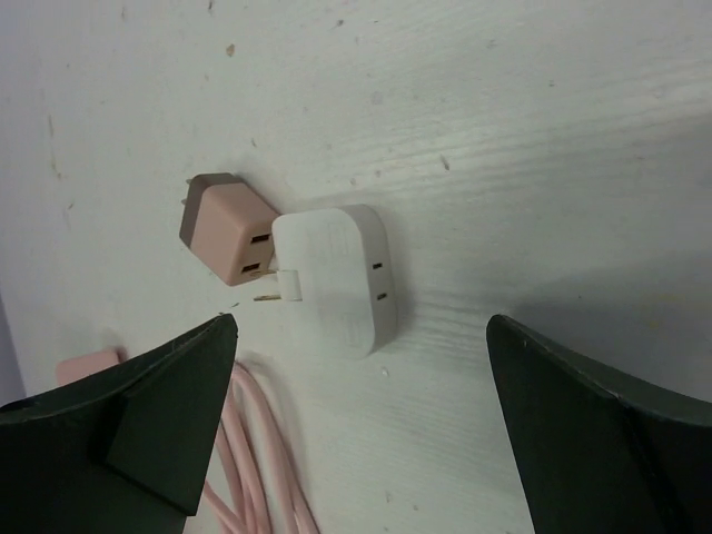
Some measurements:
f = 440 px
If the photo is flipped horizontally, on which side of the white plug at column 339, row 278 would the pink-brown plug at column 228, row 228 appear: right or left?
A: left
B: right
B: right
Someone sharing the camera's viewpoint is told to glance toward the pink-brown plug at column 228, row 228. With 12 o'clock straight ahead, should they glance nearer 9 o'clock or 3 o'clock?
A: 9 o'clock
B: 3 o'clock
A: 9 o'clock
